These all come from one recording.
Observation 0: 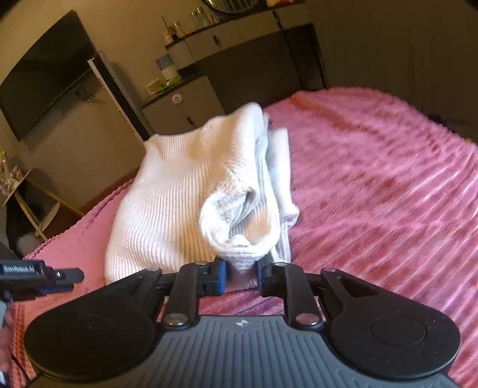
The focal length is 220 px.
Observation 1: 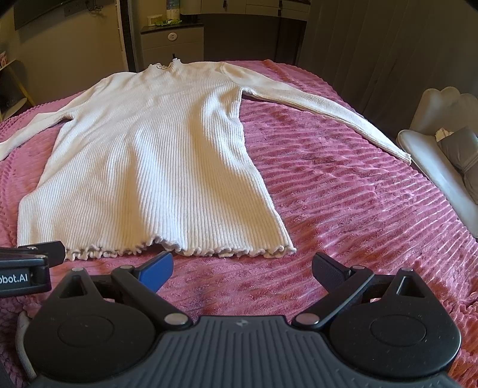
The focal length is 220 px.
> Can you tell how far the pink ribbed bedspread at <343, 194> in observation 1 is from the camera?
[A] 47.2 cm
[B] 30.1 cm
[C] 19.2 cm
B
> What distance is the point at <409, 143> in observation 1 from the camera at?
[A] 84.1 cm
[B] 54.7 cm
B
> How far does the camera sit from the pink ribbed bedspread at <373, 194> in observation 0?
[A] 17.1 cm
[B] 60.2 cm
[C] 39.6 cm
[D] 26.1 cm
A
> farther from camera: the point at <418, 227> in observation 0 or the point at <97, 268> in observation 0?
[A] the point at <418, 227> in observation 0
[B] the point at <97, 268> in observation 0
B
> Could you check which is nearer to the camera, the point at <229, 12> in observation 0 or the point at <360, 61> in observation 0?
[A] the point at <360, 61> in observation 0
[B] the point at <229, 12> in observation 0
A
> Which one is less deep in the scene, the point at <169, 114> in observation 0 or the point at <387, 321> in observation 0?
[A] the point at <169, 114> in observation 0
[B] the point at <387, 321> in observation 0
B
